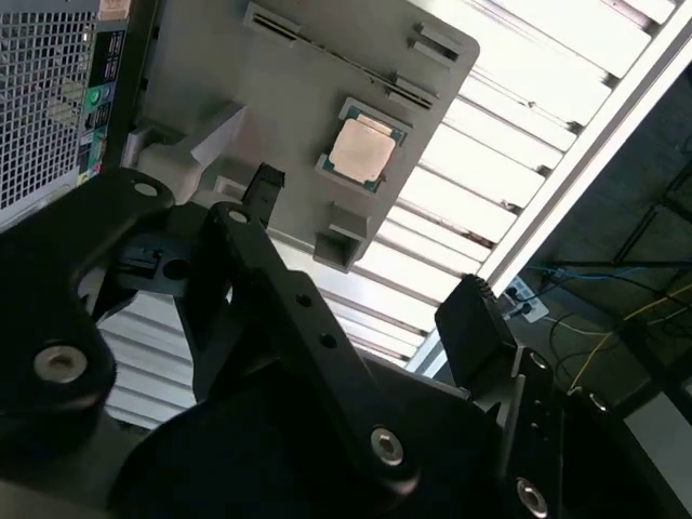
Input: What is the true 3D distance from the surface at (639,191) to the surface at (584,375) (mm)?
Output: ~721mm
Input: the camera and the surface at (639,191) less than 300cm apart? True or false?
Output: True.
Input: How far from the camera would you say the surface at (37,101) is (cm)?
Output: 23.7cm or so.
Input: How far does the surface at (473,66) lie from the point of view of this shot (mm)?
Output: Its depth is about 317mm.
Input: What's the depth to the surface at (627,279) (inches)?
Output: I'd estimate 50.1in.
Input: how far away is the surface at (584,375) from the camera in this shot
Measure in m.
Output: 1.545m.
